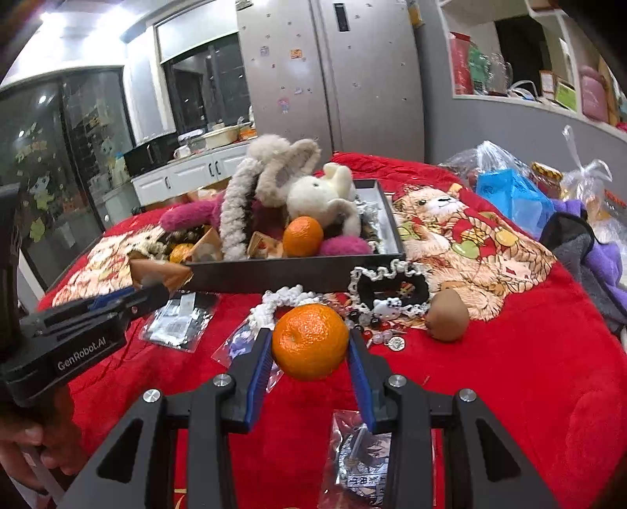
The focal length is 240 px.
closer to viewer the bagged badge vs the brown ball - the bagged badge
the mandarin width (real) - 34 mm
the white scrunchie camera distance - 198 mm
